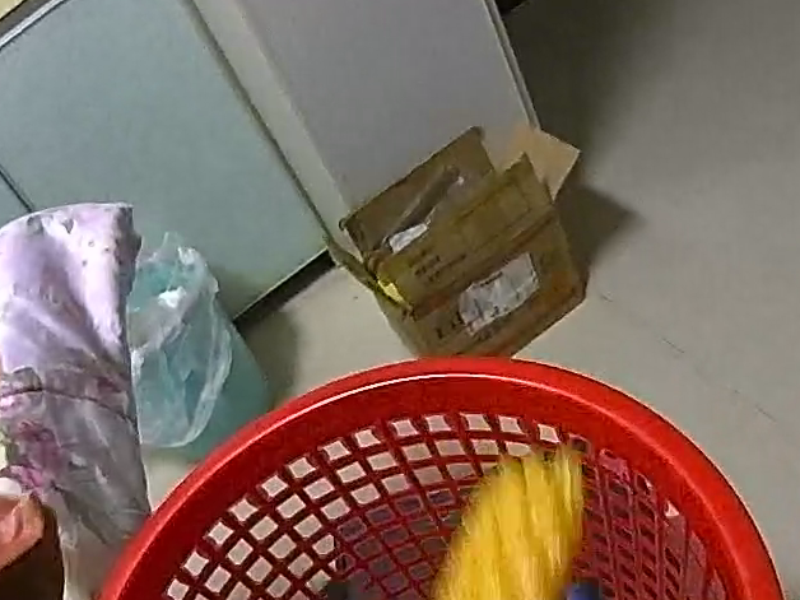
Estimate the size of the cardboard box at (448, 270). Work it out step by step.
True span ≈ 29.5 cm
Edges: (387, 317), (561, 186)
Apparent span = √((561 − 387)² + (317 − 186)²) = 218 px
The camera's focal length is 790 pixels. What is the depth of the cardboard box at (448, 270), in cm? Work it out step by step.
Distance = focal length × true span ÷ apparent span = 790 × 29.5 ÷ 218 = 106.9 cm
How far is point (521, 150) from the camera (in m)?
1.07
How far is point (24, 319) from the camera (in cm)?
36.1
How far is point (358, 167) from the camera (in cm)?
104.0
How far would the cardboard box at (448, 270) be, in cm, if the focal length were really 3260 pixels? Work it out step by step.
Distance = focal length × true span ÷ apparent span = 3260 × 29.5 ÷ 218 = 441.1 cm
